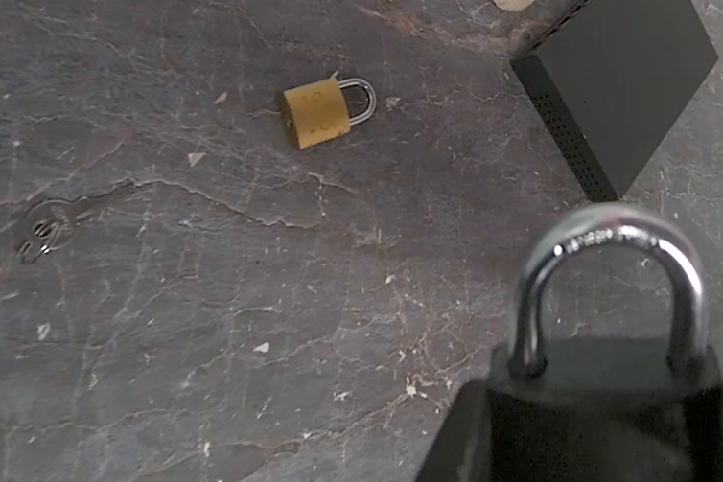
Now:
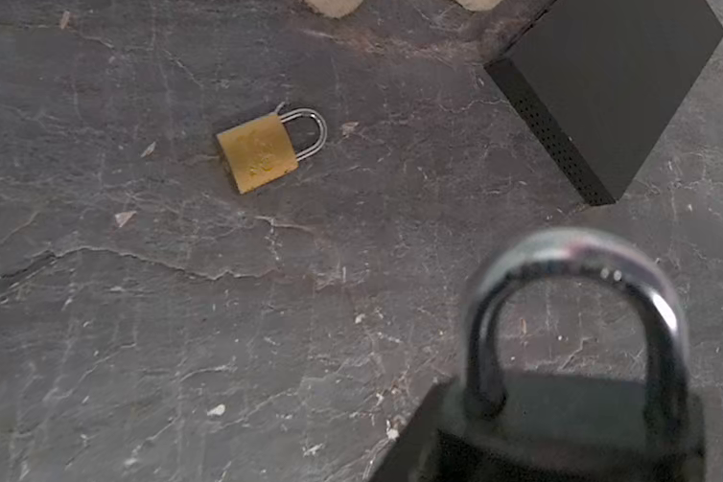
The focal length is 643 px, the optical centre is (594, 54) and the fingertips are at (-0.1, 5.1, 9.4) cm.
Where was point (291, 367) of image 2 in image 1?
[328, 316]
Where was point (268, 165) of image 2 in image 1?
[326, 125]
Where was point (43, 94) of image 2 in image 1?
[135, 34]
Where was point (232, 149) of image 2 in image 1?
[296, 106]
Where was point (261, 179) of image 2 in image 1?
[318, 138]
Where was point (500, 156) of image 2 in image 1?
[518, 146]
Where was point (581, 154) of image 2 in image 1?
[592, 152]
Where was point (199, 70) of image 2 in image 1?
[269, 31]
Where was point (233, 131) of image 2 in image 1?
[297, 91]
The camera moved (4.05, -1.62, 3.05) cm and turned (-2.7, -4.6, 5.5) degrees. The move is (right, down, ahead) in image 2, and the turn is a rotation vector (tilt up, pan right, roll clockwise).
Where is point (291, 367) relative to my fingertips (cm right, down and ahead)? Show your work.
In image 1: (328, 316)
Lens distortion: small
Without the rotation = (328, 316) rotated by (2.7, 4.6, -5.5) degrees = (414, 295)
Parallax in x = 414 - 291 = 123 px
Pixels from centre = 414 - 594 = -180 px
Depth = (focal length * move right - pixels from centre * move ahead) / parallax = (643 * 4.05 - (-180) * 3.05) / 123 = (2604.15 - (-549)) / 123 = 3153.15 / 123 = 25.6 cm
Right of the camera ≈ -12.1 cm
Down from the camera ≈ 11.7 cm
From the fingertips = (right, down, depth) - fingertips = (-12.1, 11.7, 25.6) - (-0.1, 5.1, 9.4) = (-12.0, 6.6, 16.2) cm
Between the fingers? no
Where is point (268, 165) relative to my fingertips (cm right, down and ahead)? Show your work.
In image 1: (326, 125)
Lens distortion: small
Without the rotation = (326, 125) rotated by (2.7, 4.6, -5.5) degrees = (392, 115)
Parallax in x = 392 - 268 = 124 px
Pixels from centre = 392 - 594 = -202 px
Depth = (focal length * move right - pixels from centre * move ahead) / parallax = (643 * 4.05 - (-202) * 3.05) / 124 = (2604.15 - (-616.1)) / 124 = 3220.25 / 124 = 26.0 cm
Right of the camera ≈ -13.2 cm
Down from the camera ≈ 4.2 cm
From the fingertips = (right, down, depth) - fingertips = (-13.2, 4.2, 26.0) - (-0.1, 5.1, 9.4) = (-13.1, -0.9, 16.6) cm
Between the fingers? no
